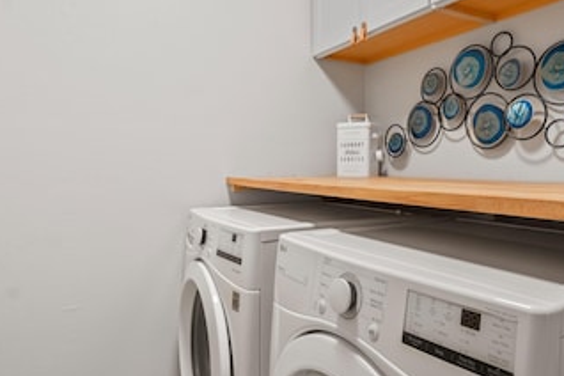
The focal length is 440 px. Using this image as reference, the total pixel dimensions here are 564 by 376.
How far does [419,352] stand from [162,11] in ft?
5.04

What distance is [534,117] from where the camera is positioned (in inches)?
50.0

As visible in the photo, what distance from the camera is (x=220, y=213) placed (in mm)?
1486

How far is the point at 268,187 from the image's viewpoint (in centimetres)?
153

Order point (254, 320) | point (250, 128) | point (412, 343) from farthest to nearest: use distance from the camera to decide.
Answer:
point (250, 128) > point (254, 320) > point (412, 343)

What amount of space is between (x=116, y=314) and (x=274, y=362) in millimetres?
938

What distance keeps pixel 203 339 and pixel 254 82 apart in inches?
39.7

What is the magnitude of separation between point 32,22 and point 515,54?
1.57 m

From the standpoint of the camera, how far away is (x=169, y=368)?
5.61 ft

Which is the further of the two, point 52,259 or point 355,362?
point 52,259

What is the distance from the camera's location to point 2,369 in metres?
1.51

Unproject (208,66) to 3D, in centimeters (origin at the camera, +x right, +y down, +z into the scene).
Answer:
(-27, -48, 175)

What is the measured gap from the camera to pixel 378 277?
0.65 m

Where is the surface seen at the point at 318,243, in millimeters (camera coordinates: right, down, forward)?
(77, 109, 853)

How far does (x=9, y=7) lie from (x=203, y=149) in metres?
0.74

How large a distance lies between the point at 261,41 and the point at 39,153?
915 mm

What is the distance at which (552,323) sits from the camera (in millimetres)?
449

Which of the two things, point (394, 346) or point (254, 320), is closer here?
point (394, 346)

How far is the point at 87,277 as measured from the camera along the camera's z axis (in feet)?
5.24

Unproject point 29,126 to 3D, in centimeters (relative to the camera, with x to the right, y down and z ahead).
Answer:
(-80, -20, 151)

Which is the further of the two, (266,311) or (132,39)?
(132,39)

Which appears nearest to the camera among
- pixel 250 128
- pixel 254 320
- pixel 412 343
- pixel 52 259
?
pixel 412 343

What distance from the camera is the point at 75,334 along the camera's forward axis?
1.59 m
